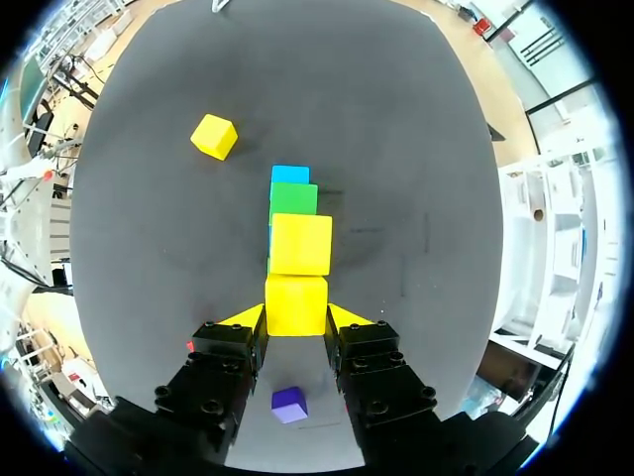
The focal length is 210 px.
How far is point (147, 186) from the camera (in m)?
0.179
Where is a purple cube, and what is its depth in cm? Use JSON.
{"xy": [289, 405], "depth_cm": 16.0}
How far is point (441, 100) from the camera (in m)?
0.209
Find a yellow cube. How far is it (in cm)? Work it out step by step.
Location: (295, 303)
Endpoints: (265, 305), (327, 305)
Apparent size = 327 − 265 = 62 px
Real size ≈ 3.0 cm
Distance = focal length × real size / apparent size = 210 × 3.0 / 62 = 10.2 cm
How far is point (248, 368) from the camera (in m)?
0.066
